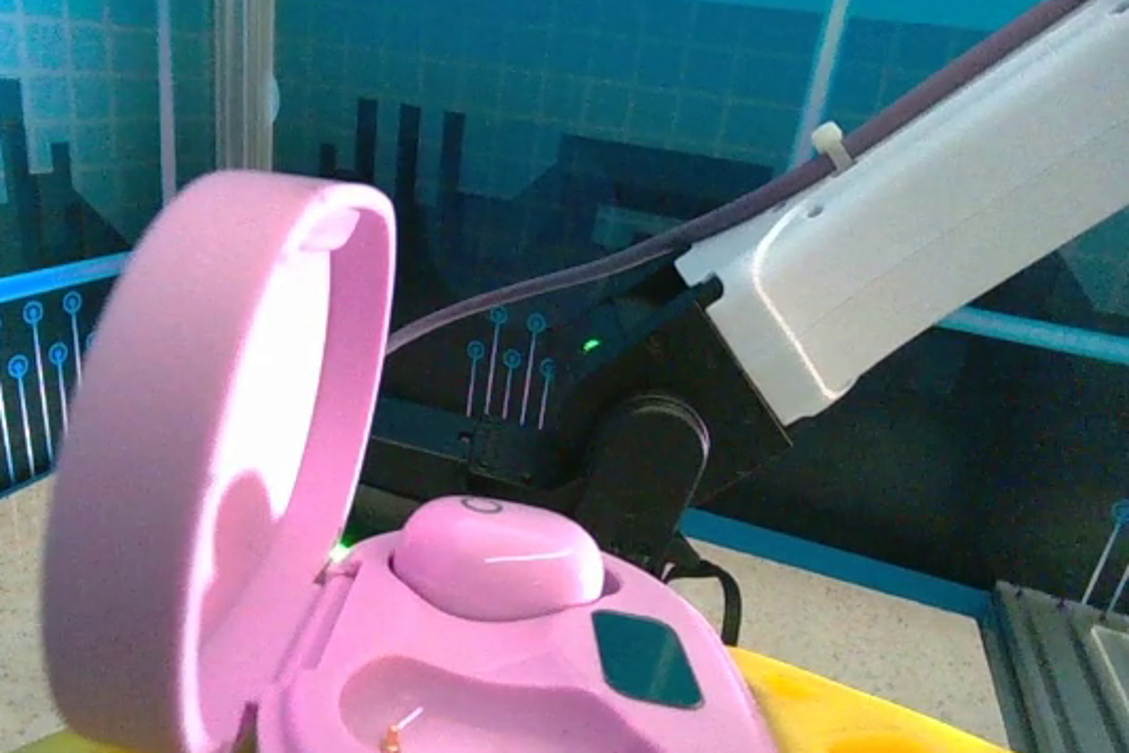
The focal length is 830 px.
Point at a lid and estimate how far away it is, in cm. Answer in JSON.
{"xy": [223, 407], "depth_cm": 4.3}
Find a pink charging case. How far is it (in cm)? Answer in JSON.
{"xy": [487, 745], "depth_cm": 6.1}
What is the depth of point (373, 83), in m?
0.726
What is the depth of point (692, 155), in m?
0.648
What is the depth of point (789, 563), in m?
0.673
